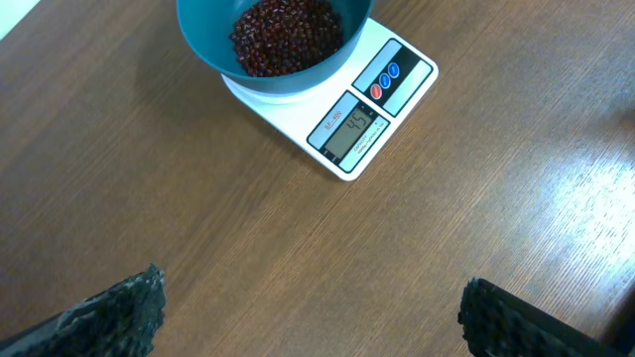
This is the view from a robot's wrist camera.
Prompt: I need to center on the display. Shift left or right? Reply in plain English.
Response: Relative to my fingers, the display is on my right.

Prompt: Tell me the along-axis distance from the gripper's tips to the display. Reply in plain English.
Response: The along-axis distance from the fingertips to the display works out to 24.4 centimetres.

